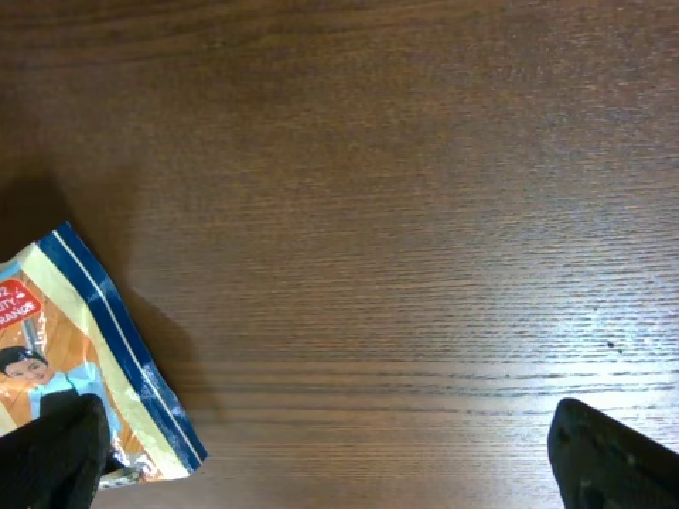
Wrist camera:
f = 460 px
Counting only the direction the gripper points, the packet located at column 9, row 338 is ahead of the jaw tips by 0.080m.
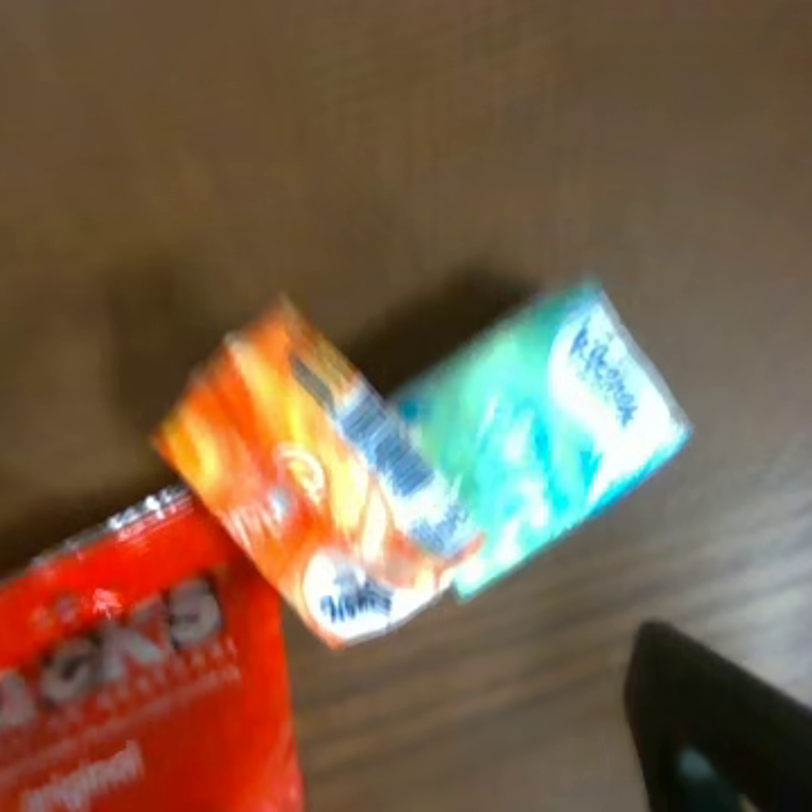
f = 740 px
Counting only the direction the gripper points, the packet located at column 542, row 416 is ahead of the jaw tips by 0.101m.
